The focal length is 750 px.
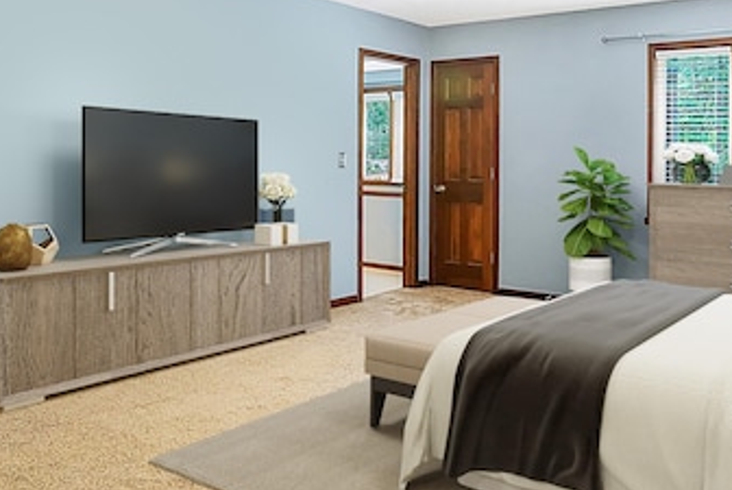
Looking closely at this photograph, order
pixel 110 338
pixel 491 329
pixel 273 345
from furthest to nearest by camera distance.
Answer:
pixel 273 345, pixel 110 338, pixel 491 329

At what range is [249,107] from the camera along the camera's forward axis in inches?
211

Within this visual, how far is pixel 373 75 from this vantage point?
846 cm

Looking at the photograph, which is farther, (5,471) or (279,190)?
(279,190)

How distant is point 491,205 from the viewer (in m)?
6.73

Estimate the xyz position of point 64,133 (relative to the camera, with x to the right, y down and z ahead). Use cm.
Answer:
(-170, -65, 441)

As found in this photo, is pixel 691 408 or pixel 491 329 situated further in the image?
pixel 491 329

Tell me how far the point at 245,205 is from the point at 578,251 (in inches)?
101

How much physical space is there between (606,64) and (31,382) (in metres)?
4.61

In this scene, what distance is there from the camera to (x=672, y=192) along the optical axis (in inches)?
202

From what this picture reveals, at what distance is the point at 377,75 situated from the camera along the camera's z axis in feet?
27.6

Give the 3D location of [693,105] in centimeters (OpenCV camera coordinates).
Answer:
(255, -108, 556)

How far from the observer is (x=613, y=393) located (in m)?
2.29

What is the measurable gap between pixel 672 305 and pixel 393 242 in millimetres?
5153

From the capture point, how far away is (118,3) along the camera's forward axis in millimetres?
4536

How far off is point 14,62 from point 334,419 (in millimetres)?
2552

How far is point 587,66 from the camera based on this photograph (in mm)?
5997

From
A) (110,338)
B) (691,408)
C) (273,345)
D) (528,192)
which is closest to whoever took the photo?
(691,408)

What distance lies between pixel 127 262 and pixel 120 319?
0.30m

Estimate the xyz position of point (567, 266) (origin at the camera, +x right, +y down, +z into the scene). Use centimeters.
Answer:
(171, 18, 628)

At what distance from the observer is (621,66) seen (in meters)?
5.80

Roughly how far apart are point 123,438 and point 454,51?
467cm

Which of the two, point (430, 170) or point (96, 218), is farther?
point (430, 170)
